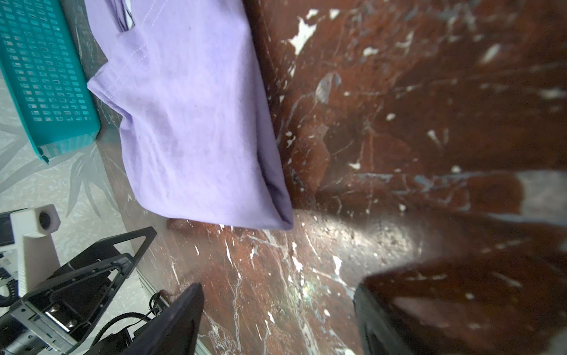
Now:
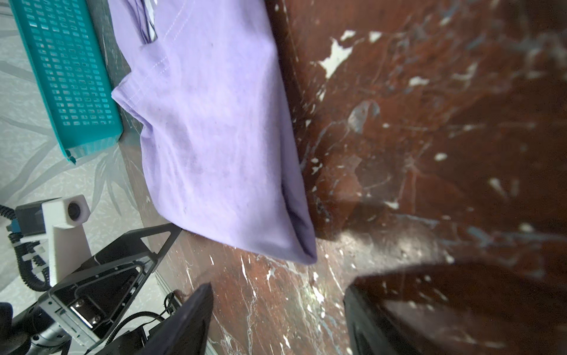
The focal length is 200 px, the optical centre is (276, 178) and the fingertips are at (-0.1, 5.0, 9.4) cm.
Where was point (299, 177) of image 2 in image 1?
[275, 150]
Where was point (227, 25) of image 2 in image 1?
[203, 6]
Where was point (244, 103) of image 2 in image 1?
[222, 82]
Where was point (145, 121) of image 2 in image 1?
[124, 112]
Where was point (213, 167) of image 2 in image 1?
[194, 148]
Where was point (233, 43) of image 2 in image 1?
[210, 24]
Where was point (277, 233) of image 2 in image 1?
[255, 200]
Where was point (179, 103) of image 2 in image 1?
[159, 91]
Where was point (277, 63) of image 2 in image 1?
[251, 41]
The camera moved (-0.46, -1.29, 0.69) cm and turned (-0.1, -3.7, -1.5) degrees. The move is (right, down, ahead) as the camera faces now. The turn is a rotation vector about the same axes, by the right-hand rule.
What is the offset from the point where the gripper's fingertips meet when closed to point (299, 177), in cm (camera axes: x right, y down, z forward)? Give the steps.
Match in image 1: (275, 150)
Lens distortion: small
With the camera's turn undone = (275, 150) rotated by (0.1, 3.7, 1.5) degrees = (289, 150)
Parallax in y = 150 - 177 = -27 px
Pixels from centre = 150 - 178 = -28 px
Depth = (focal length × move down - pixels from centre × move ahead) / parallax = (200 × (-1.29) - (-28) × 0.69) / (-27) = (-258 - (-19.32)) / (-27) = -238.68 / (-27) = 8.8 cm
Right of the camera = (x - centre x) × depth / focal length = (299 - 276) × 8.8 / 200 = 1.0 cm
Down from the camera = (y - centre y) × depth / focal length = (177 - 178) × 8.8 / 200 = 0.0 cm
Offset = (right, down, depth) - fingertips = (1.0, 0.0, 8.8) - (-0.1, 5.0, 9.4) = (1.1, -5.0, -0.6) cm
Between the fingers? no
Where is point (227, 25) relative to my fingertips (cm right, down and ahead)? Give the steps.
Match in image 1: (203, 6)
Lens distortion: small, but non-square pixels can throw off triangulation
Depth by eye ≈ 9.5 cm
Right of the camera ≈ -2.3 cm
Down from the camera ≈ -6.8 cm
Offset = (right, down, depth) - fingertips = (-2.3, -6.8, 9.5) - (-0.1, 5.0, 9.4) = (-2.2, -11.8, 0.1) cm
Between the fingers? no
